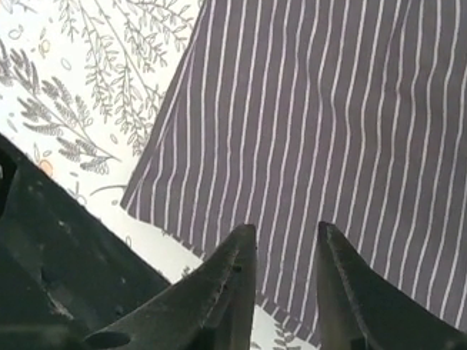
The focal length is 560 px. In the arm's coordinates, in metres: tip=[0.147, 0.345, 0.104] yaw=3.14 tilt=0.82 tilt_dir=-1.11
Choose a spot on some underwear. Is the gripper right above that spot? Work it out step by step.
Underwear: at (447, 30)
Where the gripper would land: (382, 181)
Error right in the image ≈ 0.024 m
Error up in the image ≈ 0.059 m
Image right, in the arm's axes = (cos(yaw), sin(yaw)) = (cos(3.14), sin(3.14)) = (-1.000, 0.002)
Image up, in the arm's axes = (-sin(yaw), cos(yaw)) = (-0.002, -1.000)
Move = error right × image right + error up × image up = 0.024 × (-1.000, 0.002) + 0.059 × (-0.002, -1.000) = (-0.024, -0.059) m
Target = tip + move = (0.147, 0.345) + (-0.024, -0.059) = (0.123, 0.286) m
Length of the move = √((-0.024)² + (-0.059)²) = 0.064 m
Lined up (within 0.02 m)? 0.064 ≥ 0.02, so no
